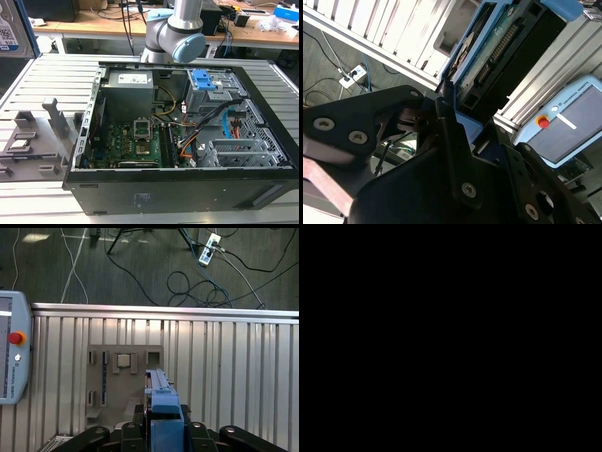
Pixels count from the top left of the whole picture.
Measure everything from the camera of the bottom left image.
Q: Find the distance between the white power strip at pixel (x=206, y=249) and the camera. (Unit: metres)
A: 1.346 metres
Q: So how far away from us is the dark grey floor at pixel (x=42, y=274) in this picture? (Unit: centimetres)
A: 138.0 centimetres
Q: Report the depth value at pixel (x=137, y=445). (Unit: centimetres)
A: 8.9 centimetres
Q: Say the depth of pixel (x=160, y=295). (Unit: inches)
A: 53.7 inches
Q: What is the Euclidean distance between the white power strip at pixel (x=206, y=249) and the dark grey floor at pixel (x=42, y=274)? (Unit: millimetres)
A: 1234 millimetres
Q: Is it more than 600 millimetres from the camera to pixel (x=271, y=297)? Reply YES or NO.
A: YES
